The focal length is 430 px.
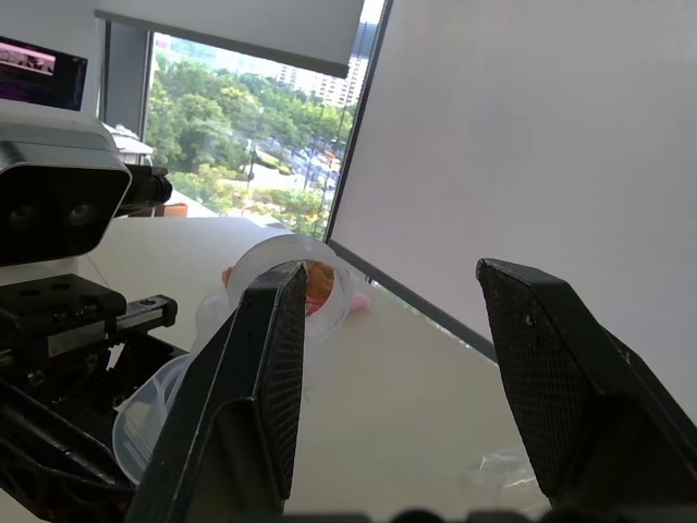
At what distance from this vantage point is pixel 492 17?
2.201 feet

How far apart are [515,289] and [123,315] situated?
135mm

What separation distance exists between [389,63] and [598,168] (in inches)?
16.91

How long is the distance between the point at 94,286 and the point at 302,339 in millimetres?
104

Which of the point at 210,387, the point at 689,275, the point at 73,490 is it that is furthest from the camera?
the point at 689,275

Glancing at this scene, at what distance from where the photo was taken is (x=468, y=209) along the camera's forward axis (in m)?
0.707

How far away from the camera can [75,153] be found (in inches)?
4.86

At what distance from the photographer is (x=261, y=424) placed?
0.061 m

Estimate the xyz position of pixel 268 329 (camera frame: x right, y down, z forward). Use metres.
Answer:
(-0.012, 0.011, 0.069)

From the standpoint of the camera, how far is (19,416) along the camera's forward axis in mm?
110

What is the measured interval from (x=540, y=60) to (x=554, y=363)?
685 millimetres

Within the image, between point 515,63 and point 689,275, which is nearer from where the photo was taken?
point 689,275

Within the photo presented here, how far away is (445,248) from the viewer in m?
0.739

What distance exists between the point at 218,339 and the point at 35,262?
0.331 ft

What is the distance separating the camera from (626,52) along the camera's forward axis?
1.795ft

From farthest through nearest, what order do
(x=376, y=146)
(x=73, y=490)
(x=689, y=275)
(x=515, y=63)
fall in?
(x=376, y=146) → (x=515, y=63) → (x=689, y=275) → (x=73, y=490)

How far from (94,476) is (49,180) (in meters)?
0.078

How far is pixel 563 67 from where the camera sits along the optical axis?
1.967 ft

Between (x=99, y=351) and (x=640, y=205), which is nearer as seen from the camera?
(x=99, y=351)

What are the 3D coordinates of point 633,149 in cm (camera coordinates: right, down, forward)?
(37.2, -14.4, 54.4)

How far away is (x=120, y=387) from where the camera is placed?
0.152 metres

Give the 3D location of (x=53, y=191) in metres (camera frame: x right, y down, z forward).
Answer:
(-0.081, -0.020, 0.121)
